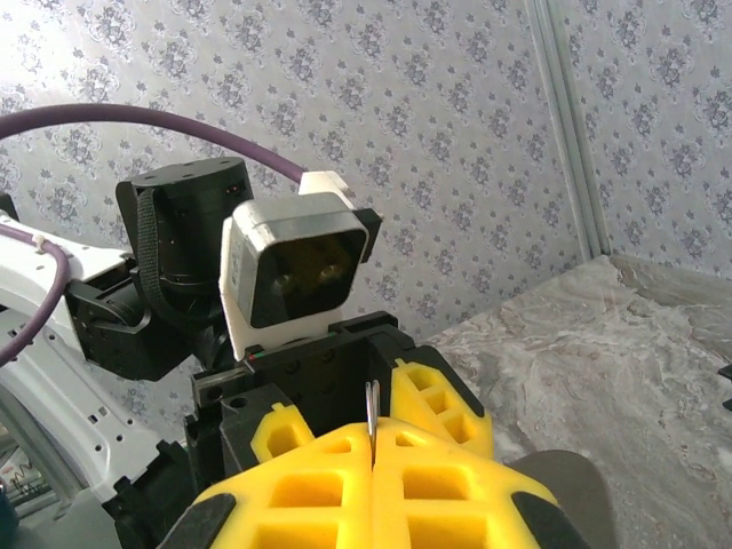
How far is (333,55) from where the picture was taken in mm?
694

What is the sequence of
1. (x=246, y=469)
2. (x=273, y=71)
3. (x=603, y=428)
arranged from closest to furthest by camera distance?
(x=246, y=469) < (x=603, y=428) < (x=273, y=71)

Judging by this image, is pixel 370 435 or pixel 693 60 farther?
pixel 693 60

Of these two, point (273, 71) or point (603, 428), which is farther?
point (273, 71)

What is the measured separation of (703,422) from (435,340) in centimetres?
39.5

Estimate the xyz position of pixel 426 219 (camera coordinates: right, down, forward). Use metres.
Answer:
(0.103, -0.099, 0.789)

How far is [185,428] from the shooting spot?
0.174 meters

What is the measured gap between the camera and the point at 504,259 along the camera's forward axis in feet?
2.769

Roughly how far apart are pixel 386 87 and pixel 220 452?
0.672 m

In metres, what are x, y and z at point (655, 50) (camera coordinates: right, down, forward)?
(0.397, -0.309, 0.609)

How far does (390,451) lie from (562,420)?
485 millimetres

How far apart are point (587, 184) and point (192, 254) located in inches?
31.57

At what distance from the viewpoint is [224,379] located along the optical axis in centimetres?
17.1

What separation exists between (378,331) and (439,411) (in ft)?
0.145

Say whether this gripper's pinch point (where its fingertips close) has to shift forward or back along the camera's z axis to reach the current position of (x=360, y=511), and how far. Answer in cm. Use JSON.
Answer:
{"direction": "back", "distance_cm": 3.3}

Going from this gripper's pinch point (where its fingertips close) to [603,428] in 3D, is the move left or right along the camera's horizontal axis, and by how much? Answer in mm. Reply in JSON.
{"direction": "right", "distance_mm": 245}

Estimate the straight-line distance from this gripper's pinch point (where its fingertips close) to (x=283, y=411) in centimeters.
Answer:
6.5

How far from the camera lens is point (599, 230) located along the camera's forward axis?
0.849 meters

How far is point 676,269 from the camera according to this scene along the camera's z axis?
2.264 ft

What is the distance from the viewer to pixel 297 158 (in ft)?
2.341

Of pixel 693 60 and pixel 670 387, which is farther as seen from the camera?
pixel 693 60

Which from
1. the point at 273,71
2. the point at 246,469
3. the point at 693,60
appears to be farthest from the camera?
the point at 273,71

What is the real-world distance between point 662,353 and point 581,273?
276 millimetres

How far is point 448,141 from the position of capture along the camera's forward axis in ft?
2.522

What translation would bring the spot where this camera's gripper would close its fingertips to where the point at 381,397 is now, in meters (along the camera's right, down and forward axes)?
(0.005, 0.016, 0.093)

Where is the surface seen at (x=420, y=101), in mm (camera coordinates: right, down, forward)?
(88, -290, 742)

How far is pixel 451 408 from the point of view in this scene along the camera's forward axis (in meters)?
0.168
